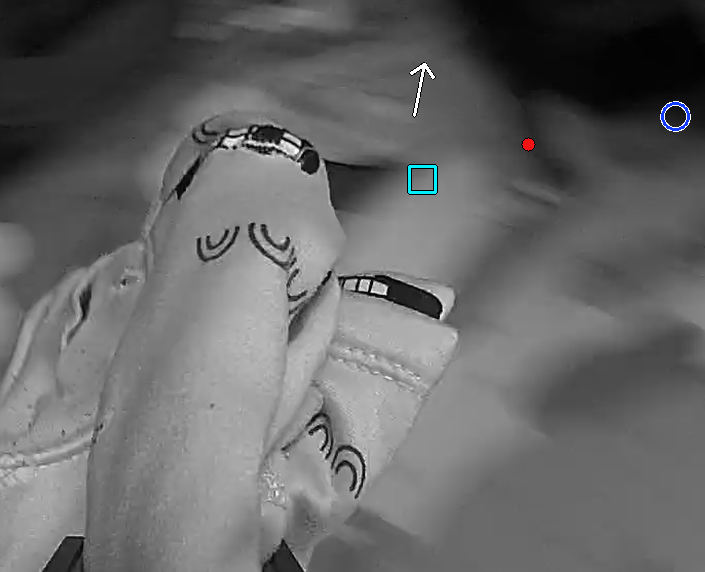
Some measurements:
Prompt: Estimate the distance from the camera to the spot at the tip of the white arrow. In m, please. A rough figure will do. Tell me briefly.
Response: 1.05 m.

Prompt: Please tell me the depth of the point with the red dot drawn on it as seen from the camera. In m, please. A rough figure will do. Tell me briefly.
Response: 1.19 m or so.

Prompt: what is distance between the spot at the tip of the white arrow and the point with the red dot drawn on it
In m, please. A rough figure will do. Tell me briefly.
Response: ~0.24 m

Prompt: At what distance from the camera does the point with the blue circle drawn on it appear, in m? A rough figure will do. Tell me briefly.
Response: 1.16 m from the camera.

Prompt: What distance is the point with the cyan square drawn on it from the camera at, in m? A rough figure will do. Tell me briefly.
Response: That's 1.05 m.

